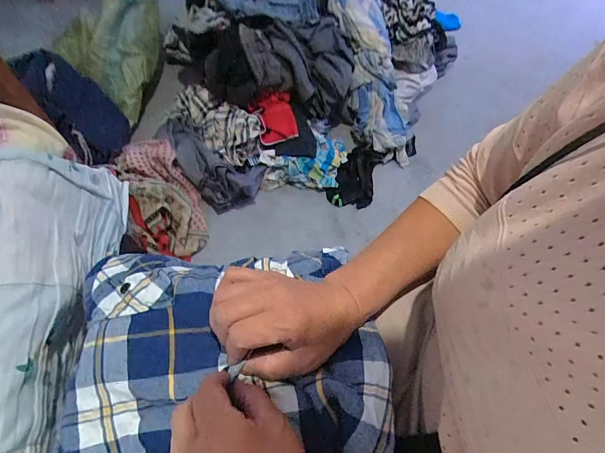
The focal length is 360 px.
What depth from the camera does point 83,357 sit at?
0.311m

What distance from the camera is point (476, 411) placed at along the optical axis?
8.62 inches

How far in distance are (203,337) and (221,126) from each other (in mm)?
659

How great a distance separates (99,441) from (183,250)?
1.791 feet

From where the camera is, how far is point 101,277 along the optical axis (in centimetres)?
36.4

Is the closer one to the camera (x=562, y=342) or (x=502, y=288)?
(x=562, y=342)

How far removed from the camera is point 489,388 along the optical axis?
21.0cm

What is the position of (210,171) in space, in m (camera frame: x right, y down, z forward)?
(-0.214, -0.128, 0.838)

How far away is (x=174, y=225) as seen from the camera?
840 millimetres

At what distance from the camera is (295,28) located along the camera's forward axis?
2.794ft

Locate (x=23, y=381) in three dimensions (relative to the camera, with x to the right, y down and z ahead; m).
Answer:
(-0.254, 0.141, 0.326)

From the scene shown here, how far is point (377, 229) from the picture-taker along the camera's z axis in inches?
36.10

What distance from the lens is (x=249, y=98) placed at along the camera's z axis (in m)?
0.885

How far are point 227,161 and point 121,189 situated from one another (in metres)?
0.261

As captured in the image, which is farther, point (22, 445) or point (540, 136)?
point (22, 445)

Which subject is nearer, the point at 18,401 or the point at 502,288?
the point at 502,288

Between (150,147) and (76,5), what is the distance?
1.853 ft

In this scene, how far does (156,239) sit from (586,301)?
80.0 centimetres

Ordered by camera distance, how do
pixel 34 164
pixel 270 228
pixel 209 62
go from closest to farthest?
1. pixel 34 164
2. pixel 270 228
3. pixel 209 62

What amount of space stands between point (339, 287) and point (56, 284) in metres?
0.306

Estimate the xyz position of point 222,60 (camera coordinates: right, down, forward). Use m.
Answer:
(-0.221, -0.459, 0.988)

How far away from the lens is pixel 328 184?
93.9 centimetres

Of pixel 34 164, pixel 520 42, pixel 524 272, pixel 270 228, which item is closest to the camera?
pixel 524 272
